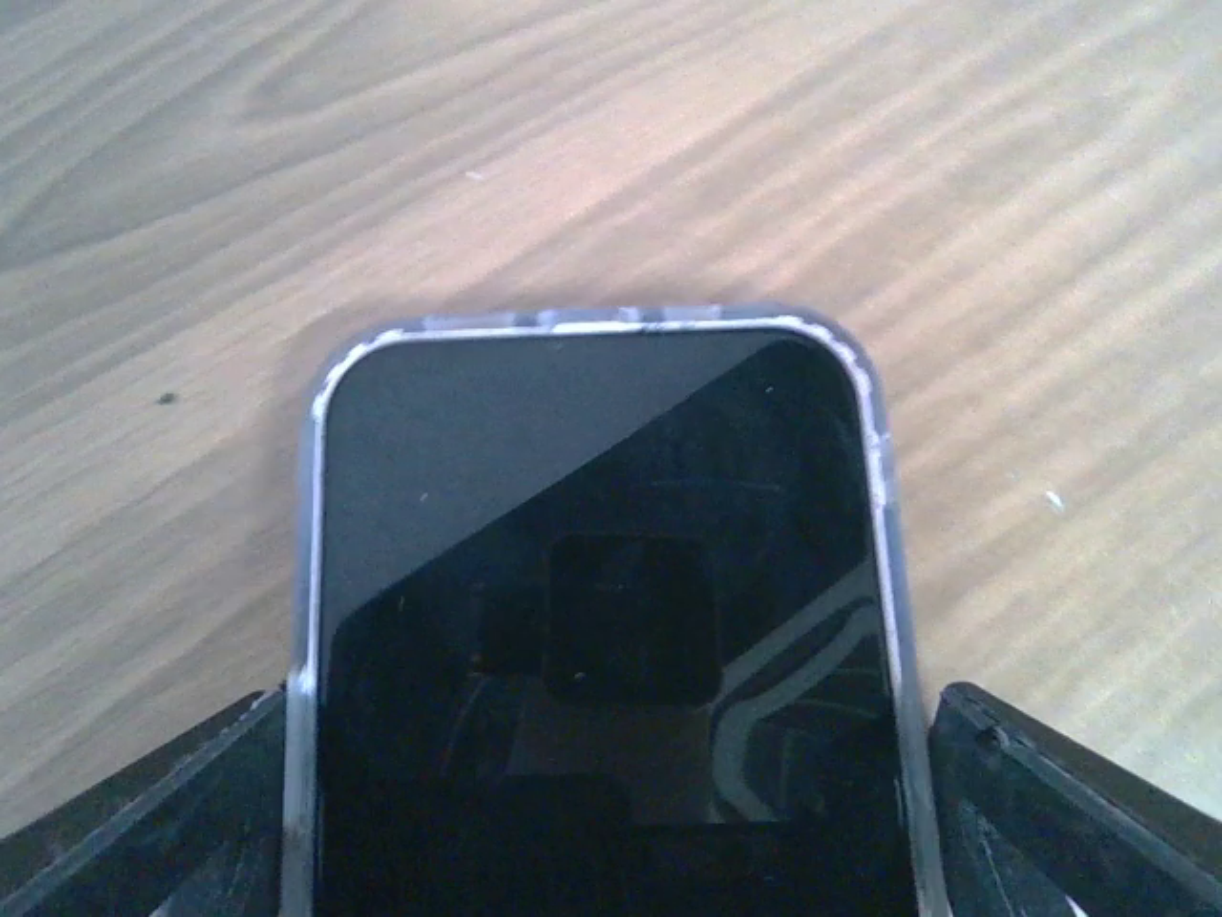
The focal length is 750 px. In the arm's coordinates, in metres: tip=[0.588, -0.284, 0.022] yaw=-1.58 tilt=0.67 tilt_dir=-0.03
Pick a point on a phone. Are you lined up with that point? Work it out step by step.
Phone: at (604, 679)
Spot straight below the gripper: (614, 735)
Error right in the image: about -0.001 m
Error up in the image: about 0.007 m
Image right, in the arm's axes = (cos(yaw), sin(yaw)) = (cos(-1.58), sin(-1.58)) = (-0.009, -1.000)
Image up, in the arm's axes = (-sin(yaw), cos(yaw)) = (1.000, -0.009)
Move = error right * image right + error up * image up = -0.001 * (-0.009, -1.000) + 0.007 * (1.000, -0.009) = (0.007, 0.001) m
Goal = tip + move = (0.588, -0.284) + (0.007, 0.001) = (0.595, -0.283) m
Distance to move = sqrt(0.007^2 + 0.001^2) = 0.007 m
Lined up (within 0.02 m)? 0.007 < 0.02, so yes
